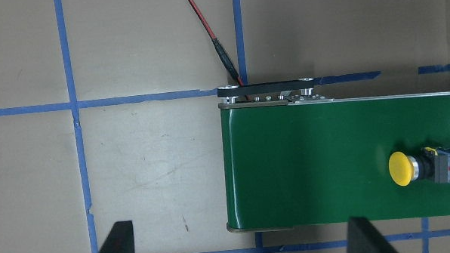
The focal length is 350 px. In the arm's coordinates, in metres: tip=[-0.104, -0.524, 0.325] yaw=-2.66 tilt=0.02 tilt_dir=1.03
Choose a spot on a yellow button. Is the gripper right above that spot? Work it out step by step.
Yellow button: at (402, 171)
Spot straight below the gripper: (224, 123)
Error right in the picture ≈ 0.203 m
Error up in the picture ≈ -0.056 m
Picture right, in the arm's axes = (cos(yaw), sin(yaw)) = (cos(-2.66), sin(-2.66)) = (-0.886, -0.463)
Picture up, in the arm's axes = (-sin(yaw), cos(yaw)) = (0.463, -0.886)
Move = error right × picture right + error up × picture up = 0.203 × (-0.886, -0.463) + (-0.056) × (0.463, -0.886) = (-0.206, -0.044) m
Goal = tip + move = (-0.104, -0.524) + (-0.206, -0.044) = (-0.310, -0.568) m
Distance to move = √((-0.206)² + (-0.044)²) = 0.211 m
Lined up (within 0.02 m)? 0.211 ≥ 0.02, so no
